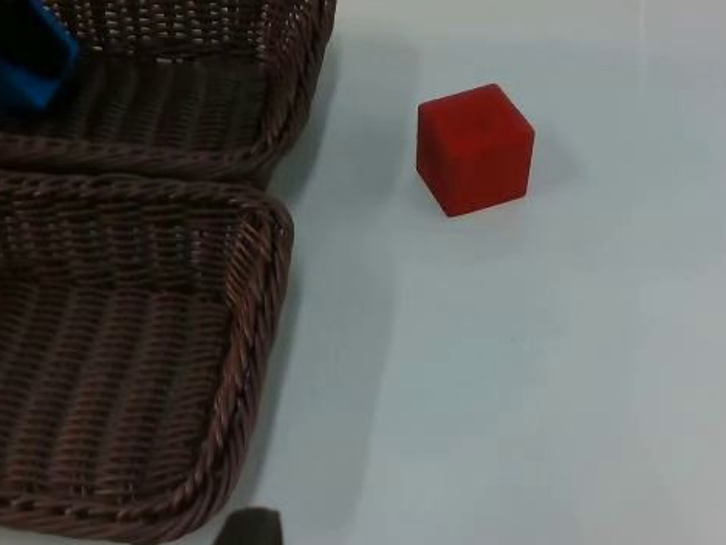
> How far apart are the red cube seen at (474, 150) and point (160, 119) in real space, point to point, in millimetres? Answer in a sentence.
Point (160, 119) lies at a distance from the red cube seen at (474, 150) of about 201 mm.
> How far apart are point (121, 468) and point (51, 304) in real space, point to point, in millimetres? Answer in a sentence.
Point (51, 304) lies at a distance from point (121, 468) of about 115 mm.
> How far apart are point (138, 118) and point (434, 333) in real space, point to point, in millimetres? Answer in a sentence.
Point (434, 333) lies at a distance from point (138, 118) of about 240 mm.
